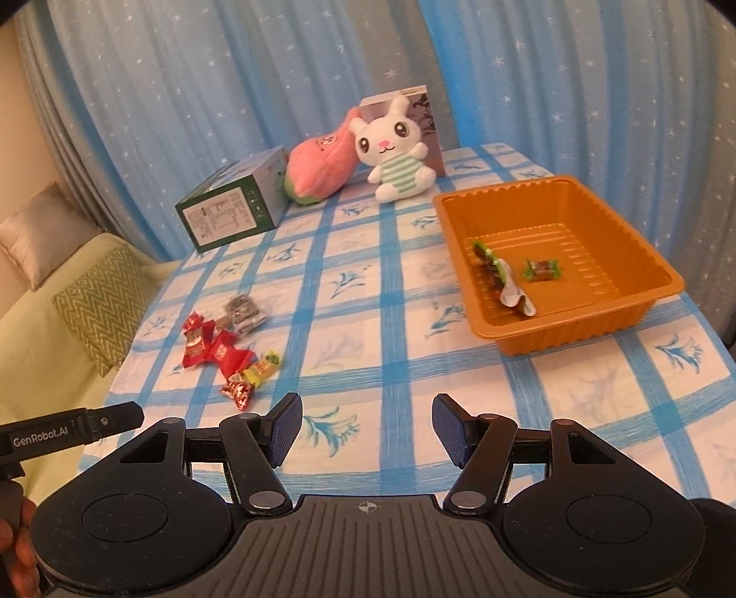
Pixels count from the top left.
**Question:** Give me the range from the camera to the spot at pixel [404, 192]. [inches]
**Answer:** Roughly 23.3 in

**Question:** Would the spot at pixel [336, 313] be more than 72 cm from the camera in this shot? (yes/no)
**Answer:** No

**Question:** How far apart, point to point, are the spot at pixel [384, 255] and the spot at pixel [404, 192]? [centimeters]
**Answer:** Roughly 17.7 cm

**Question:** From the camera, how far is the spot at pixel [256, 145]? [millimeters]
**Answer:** Roughly 922 mm

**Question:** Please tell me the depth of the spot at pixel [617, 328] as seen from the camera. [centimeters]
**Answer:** Roughly 27.5 cm

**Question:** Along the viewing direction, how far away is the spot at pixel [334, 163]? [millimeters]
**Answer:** Roughly 660 mm

